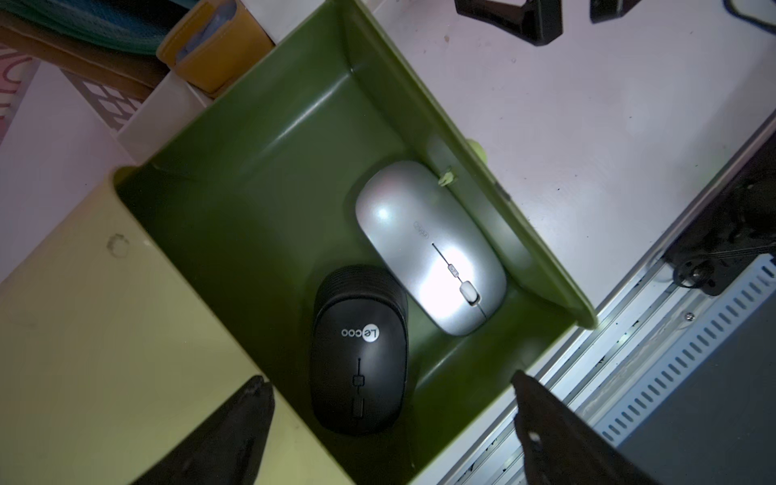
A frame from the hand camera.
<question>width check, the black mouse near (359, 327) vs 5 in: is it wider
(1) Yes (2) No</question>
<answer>(2) No</answer>
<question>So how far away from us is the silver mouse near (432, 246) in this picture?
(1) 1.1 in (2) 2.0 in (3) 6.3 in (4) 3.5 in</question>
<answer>(3) 6.3 in</answer>
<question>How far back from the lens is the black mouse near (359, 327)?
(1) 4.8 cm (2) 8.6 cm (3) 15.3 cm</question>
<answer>(3) 15.3 cm</answer>
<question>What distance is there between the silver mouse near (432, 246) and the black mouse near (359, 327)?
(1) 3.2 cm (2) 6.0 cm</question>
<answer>(2) 6.0 cm</answer>
